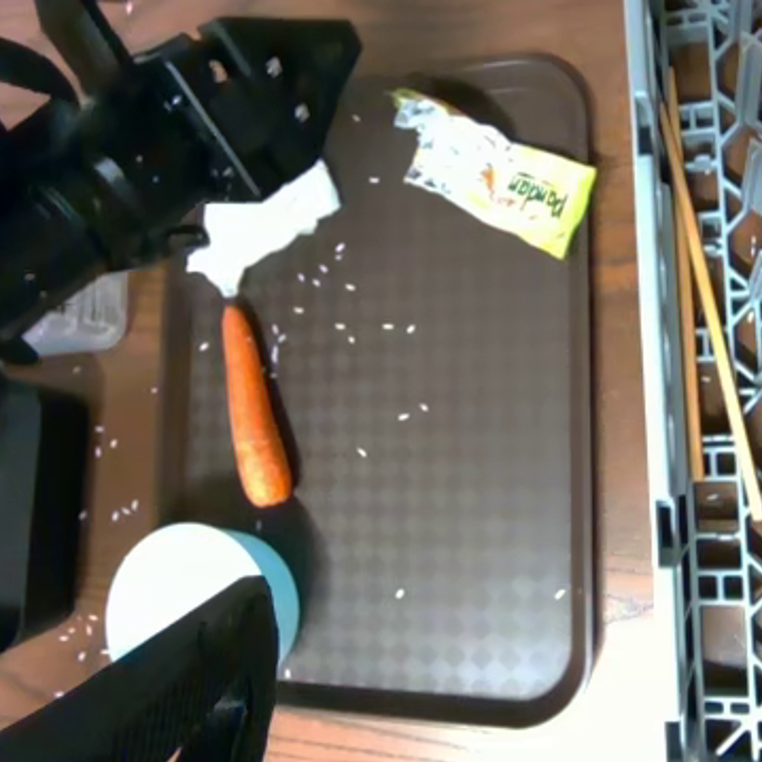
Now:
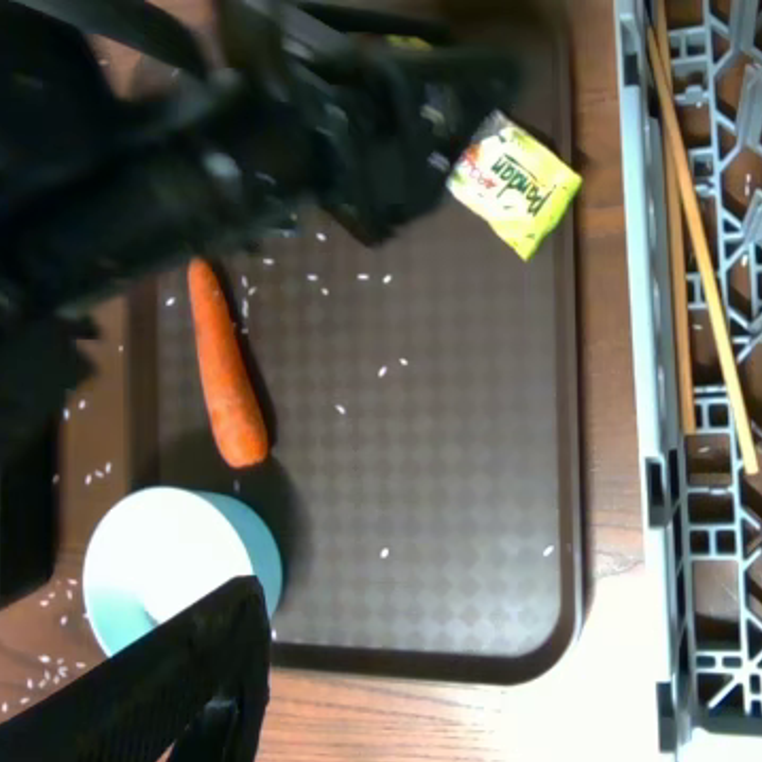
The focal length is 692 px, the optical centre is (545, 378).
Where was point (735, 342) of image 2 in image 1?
[742, 394]
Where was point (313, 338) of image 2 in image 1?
[338, 383]
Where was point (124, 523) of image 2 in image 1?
[147, 557]
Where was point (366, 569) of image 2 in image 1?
[381, 610]
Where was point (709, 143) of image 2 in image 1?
[717, 207]
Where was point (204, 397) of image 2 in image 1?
[232, 438]
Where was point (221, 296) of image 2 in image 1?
[253, 342]
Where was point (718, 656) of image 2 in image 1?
[726, 702]
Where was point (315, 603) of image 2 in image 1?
[329, 643]
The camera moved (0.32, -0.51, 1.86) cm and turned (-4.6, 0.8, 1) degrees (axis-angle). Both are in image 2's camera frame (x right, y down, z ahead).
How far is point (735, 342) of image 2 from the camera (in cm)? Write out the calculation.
Same point in image 1: (742, 394)
Lens distortion: small
Corrected for the turn = (742, 394) rotated by (4.6, -0.8, -1) degrees = (732, 335)
Disparity in y = 335 - 342 = -7 px, too small to triangulate
Estimated depth ≈ 36.2 cm
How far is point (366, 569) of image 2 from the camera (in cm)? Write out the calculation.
Same point in image 1: (381, 610)
Lens distortion: small
Corrected for the turn = (381, 610) rotated by (4.6, -0.8, -1) degrees = (378, 553)
Disparity in y = 553 - 569 = -16 px
Pixels from centre = 553 - 378 = 175 px
Depth = (focal length * move down - pixels from centre * move ahead) / disparity = (692 * (-0.51) - 175 * 1.86) / (-16) = (-352.92 - 325.5) / (-16) = -678.42 / (-16) = 42.4 cm
